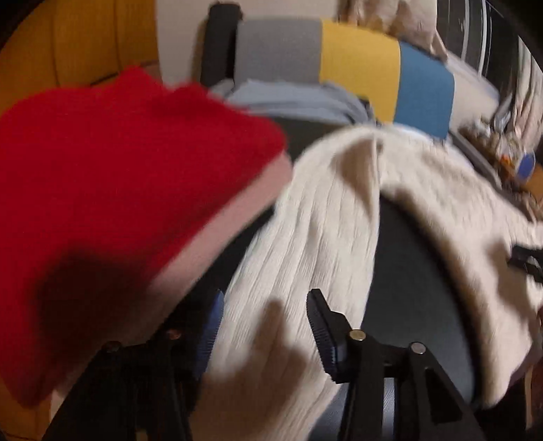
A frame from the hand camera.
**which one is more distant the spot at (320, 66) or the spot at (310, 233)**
the spot at (320, 66)

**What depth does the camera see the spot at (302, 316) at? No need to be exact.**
Its depth is about 144 mm.

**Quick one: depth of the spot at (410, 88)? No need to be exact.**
The camera is 705 mm from the spot at (410, 88).

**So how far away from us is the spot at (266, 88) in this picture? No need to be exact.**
The spot at (266, 88) sits about 696 mm away.

